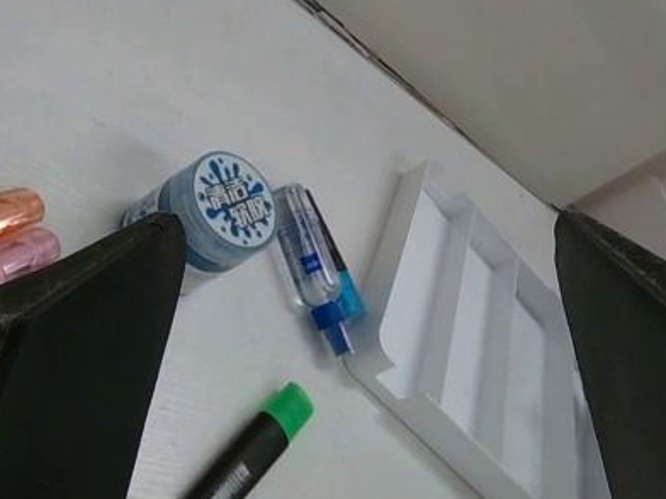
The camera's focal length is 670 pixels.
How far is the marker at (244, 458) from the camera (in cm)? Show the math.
Actual size ≈ 2.5 cm
Endpoints: (228, 445), (262, 474)
Apparent size = √((262 − 228)² + (474 − 445)²) = 45 px
Depth = focal length × actual size ÷ apparent size = 670 × 2.5 ÷ 45 = 37.2 cm
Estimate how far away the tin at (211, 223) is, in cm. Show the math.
Actual size ≈ 6.2 cm
Endpoints: (173, 175), (242, 263)
Apparent size = √((242 − 173)² + (263 − 175)²) = 112 px
Depth = focal length × actual size ÷ apparent size = 670 × 6.2 ÷ 112 = 37.1 cm
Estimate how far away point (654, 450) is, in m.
0.092
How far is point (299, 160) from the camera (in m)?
0.565
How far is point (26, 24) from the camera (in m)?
0.410
